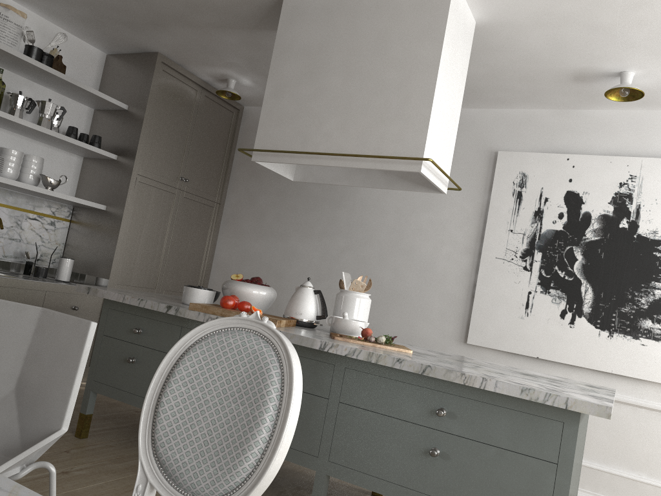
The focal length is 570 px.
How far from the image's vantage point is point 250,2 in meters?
3.12

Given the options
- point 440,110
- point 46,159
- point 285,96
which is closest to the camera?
point 440,110

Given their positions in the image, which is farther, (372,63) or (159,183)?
(159,183)

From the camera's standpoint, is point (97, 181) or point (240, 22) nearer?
point (240, 22)

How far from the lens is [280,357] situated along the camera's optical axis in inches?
45.2

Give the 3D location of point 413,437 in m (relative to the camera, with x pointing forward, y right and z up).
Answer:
(2.02, 0.29, -0.67)

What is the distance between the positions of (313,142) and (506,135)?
178cm

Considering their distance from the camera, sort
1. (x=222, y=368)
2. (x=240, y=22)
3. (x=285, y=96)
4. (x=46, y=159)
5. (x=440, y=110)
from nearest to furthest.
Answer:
(x=222, y=368)
(x=440, y=110)
(x=285, y=96)
(x=240, y=22)
(x=46, y=159)

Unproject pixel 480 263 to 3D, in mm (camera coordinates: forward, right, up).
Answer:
(3824, 1003, -106)

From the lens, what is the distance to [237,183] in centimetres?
491

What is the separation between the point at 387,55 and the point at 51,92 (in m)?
2.60

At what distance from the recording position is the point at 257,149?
9.18 ft

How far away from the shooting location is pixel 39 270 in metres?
3.79

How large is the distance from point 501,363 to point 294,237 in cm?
184

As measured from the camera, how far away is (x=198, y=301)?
272cm

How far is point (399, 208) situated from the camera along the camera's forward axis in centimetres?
420

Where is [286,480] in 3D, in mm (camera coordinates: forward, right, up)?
(2703, -206, -1096)

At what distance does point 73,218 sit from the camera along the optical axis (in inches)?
166

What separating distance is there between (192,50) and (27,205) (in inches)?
60.9

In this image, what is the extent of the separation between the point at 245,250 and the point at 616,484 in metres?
3.08

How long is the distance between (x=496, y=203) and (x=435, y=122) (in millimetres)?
1473

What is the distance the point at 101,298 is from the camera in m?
3.93

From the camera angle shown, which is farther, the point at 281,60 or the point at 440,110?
the point at 281,60
